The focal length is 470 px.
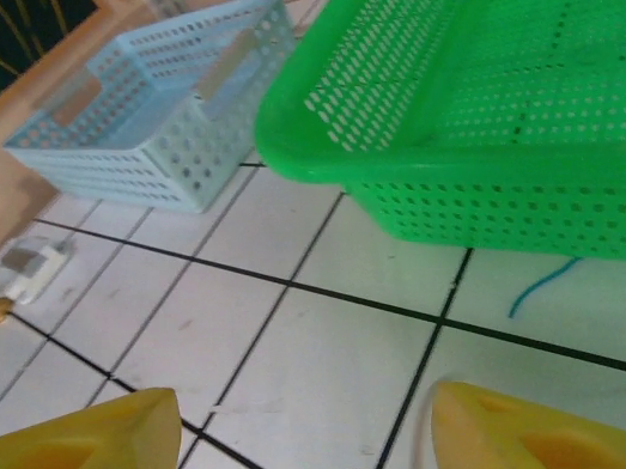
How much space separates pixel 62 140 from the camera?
1.792 feet

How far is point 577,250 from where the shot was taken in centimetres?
21.0

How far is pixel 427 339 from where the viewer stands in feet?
0.759

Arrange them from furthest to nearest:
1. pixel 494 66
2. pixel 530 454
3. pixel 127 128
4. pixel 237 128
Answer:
pixel 127 128 → pixel 237 128 → pixel 494 66 → pixel 530 454

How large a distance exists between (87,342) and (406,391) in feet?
0.819

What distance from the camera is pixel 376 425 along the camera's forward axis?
215 millimetres

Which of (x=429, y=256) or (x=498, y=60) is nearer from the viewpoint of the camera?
(x=429, y=256)

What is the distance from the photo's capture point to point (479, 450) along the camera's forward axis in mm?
73

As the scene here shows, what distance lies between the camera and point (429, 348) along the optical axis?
0.228m

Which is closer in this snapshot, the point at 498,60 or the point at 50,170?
the point at 498,60

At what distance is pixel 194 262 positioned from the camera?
353 mm

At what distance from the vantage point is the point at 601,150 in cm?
13.5

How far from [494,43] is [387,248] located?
19.1 cm

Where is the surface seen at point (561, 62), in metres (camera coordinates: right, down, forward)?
(0.160, -0.110, 0.309)

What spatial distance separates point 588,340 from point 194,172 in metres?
0.285

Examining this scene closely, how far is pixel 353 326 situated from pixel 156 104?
46.2 centimetres

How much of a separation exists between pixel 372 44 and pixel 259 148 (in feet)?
0.432

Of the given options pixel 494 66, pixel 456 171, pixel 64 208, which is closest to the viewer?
pixel 456 171

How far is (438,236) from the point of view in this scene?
0.801 ft

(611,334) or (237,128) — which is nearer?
(611,334)

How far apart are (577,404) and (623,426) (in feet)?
0.050

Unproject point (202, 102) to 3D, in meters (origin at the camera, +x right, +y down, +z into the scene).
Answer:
(-0.084, -0.101, 0.358)

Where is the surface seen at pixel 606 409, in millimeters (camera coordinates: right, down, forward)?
(110, 66, 181)
